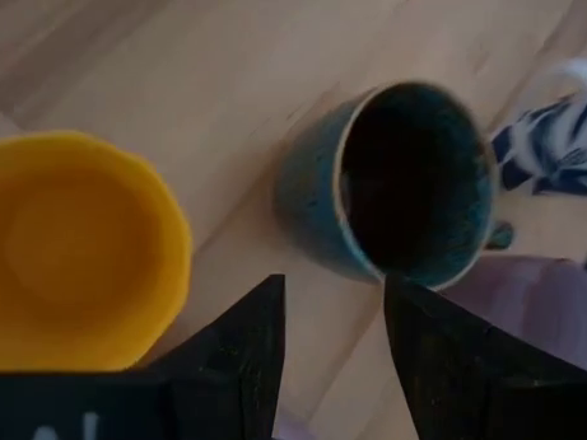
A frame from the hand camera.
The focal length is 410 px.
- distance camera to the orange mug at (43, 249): 22 cm
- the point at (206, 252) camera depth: 26 cm
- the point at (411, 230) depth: 24 cm
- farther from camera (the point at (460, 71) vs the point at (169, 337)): the point at (460, 71)
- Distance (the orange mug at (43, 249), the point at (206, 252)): 9 cm
